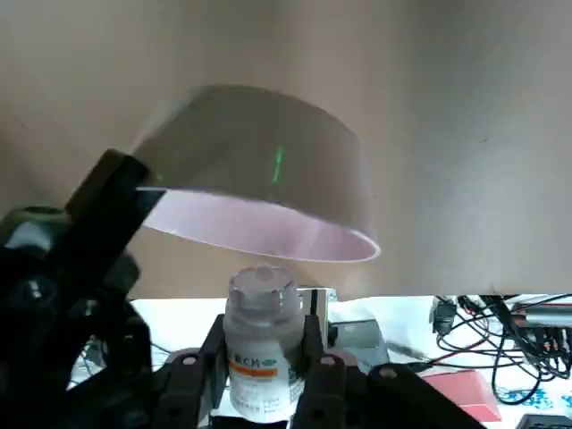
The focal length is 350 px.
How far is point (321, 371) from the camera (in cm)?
10.3
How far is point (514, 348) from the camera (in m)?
0.643
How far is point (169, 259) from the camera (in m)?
0.604
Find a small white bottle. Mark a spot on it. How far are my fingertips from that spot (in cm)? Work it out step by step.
Where the fingertips would meet: pixel (269, 331), depth ≈ 15.6 cm
Small white bottle: pixel (263, 316), depth ≈ 12.1 cm
Forward = object depth - fingertip depth = 12.1 - 15.6 = -3.5 cm
Right of the fingertips ≈ 0.0 cm
Down from the fingertips ≈ -1.7 cm
Distance = sqrt(forward^2 + right^2 + down^2) = sqrt((-3.5)^2 + 0.0^2 + (-1.7)^2) = 3.9 cm
